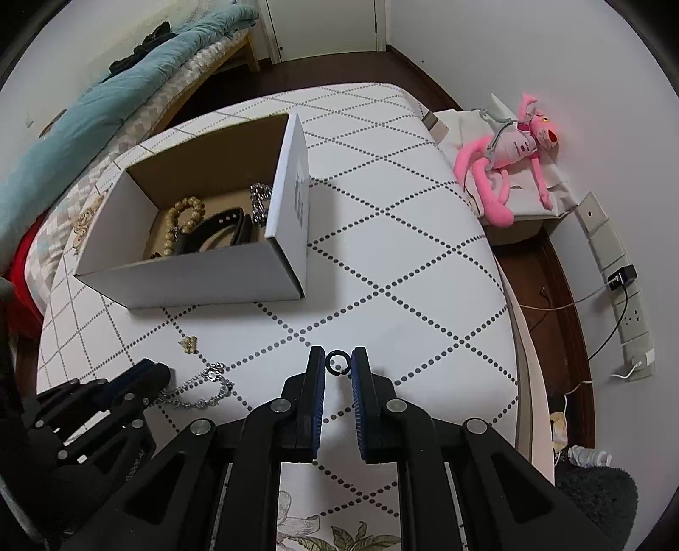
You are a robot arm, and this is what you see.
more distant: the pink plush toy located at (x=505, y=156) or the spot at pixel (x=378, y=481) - The pink plush toy located at (x=505, y=156)
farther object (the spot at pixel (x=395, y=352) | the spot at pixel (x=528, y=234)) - The spot at pixel (x=528, y=234)
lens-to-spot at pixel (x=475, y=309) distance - 6.3 inches
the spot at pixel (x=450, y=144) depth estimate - 23.1 inches
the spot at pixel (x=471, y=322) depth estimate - 6.1 inches
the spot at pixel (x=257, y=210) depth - 8.0 inches
